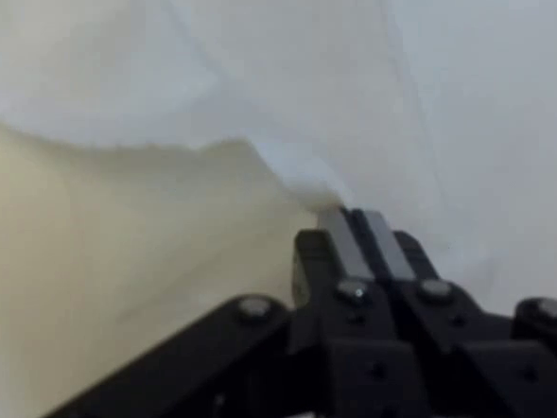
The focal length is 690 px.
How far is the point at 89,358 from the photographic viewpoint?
0.27 metres

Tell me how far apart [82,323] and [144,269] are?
33 mm

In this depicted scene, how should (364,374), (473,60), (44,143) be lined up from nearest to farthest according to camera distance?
(364,374) < (44,143) < (473,60)

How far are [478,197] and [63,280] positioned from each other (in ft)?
0.55

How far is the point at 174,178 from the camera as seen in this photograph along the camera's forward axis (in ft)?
0.86

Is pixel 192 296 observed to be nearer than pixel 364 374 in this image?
No

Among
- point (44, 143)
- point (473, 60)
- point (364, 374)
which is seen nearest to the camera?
point (364, 374)

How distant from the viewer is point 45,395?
26.8cm

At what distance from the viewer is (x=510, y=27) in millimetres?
282

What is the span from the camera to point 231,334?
113 millimetres

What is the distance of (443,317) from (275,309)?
0.097ft

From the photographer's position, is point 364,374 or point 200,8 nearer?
point 364,374

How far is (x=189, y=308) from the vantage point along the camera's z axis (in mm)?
271

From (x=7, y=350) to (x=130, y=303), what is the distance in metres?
0.05

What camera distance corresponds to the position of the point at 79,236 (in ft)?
0.87

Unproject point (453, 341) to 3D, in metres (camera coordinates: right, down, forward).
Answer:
(0.028, 0.022, 0.117)

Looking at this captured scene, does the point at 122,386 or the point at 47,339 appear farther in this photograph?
the point at 47,339

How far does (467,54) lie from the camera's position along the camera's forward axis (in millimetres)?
281

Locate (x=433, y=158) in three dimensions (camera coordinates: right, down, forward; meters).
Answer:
(0.061, -0.020, 0.282)

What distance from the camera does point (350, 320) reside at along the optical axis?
12.2 cm

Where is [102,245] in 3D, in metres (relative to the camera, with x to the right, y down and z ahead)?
(-0.068, 0.014, 0.264)

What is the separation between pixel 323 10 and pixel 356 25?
0.045 ft

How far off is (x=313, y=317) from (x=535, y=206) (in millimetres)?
188
